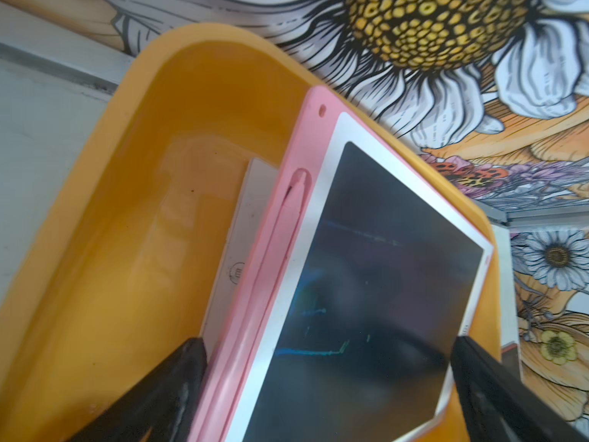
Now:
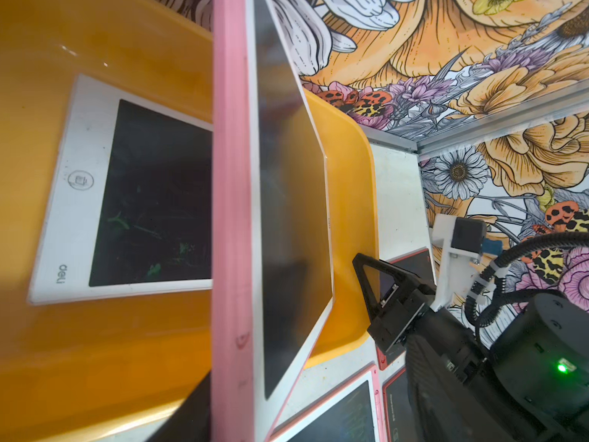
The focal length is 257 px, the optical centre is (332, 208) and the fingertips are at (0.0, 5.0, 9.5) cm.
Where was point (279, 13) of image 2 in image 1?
[439, 95]
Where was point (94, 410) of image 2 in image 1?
out of view
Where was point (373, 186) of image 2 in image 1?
[497, 292]
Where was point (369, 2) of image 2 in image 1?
[549, 94]
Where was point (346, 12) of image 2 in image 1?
[515, 100]
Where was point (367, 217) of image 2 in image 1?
[491, 334]
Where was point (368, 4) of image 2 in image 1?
[547, 95]
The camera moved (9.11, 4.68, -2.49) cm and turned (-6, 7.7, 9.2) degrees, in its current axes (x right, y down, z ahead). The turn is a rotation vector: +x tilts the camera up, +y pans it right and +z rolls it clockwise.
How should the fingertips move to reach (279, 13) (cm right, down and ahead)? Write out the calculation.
In image 1: (439, 95)
Lens distortion: small
Corrected for the turn = (439, 95) rotated by (6, -7.7, -9.2) degrees = (384, 53)
Disparity in x = 384 - 279 = 105 px
Pixels from centre = 384 - 332 = 52 px
Depth = (focal length × move right - pixels from centre × move ahead) / disparity = (257 × 9.11 - 52 × (-2.49)) / 105 = (2341.27 - (-129.48)) / 105 = 2470.75 / 105 = 23.5 cm
Right of the camera ≈ -4.8 cm
Down from the camera ≈ -16.7 cm
From the fingertips = (right, down, depth) - fingertips = (-4.8, -16.7, 23.5) - (0.0, 5.0, 9.5) = (-4.8, -21.7, 14.0) cm
Between the fingers? no
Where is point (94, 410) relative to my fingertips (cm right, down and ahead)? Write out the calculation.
In image 1: out of view, so can't triangulate
Estimated depth ≈ 13.7 cm
Right of the camera ≈ -12.7 cm
Down from the camera ≈ 10.1 cm
From the fingertips = (right, down, depth) - fingertips = (-12.7, 10.1, 13.7) - (0.0, 5.0, 9.5) = (-12.7, 5.1, 4.2) cm
Between the fingers? no
